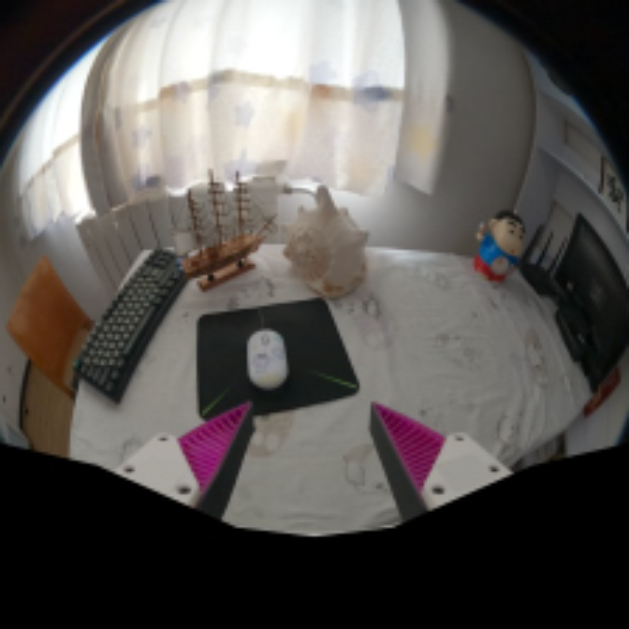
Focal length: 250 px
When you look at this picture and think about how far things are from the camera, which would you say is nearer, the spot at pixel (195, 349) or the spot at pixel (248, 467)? The spot at pixel (248, 467).
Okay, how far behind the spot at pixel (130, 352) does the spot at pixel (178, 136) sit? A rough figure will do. 13 centimetres.
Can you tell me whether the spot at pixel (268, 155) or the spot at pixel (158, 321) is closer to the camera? The spot at pixel (158, 321).
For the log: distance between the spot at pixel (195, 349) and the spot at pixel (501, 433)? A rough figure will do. 58 centimetres.
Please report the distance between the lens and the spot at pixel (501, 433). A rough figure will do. 31 centimetres.
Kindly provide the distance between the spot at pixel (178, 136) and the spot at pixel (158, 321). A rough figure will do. 52 centimetres.
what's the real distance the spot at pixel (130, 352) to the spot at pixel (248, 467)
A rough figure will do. 27 centimetres.
